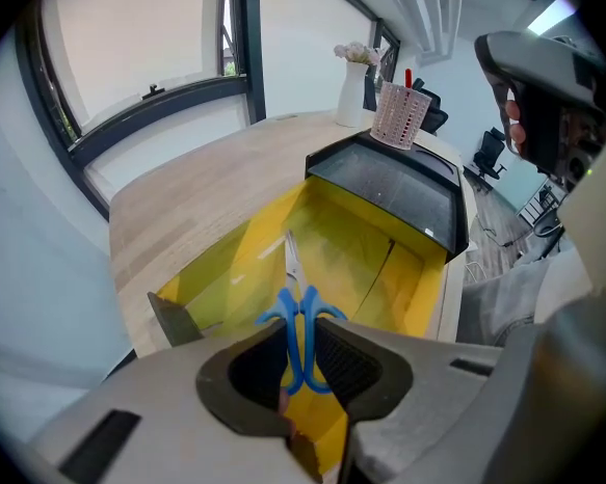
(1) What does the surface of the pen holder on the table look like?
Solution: It has a lattice-like pattern of small holes all over it.
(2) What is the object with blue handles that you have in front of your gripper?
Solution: It is a pair of scissors.
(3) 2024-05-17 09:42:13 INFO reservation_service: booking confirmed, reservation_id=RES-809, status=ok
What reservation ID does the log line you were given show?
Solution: The reservation ID in the log line is RES-809.
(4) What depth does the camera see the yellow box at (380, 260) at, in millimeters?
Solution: 185
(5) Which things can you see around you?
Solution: I can see scissors, a yellow and black box, a wooden table, a white vase with flowers, a pen holder, windows and an office chair.
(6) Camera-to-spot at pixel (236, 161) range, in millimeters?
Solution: 327
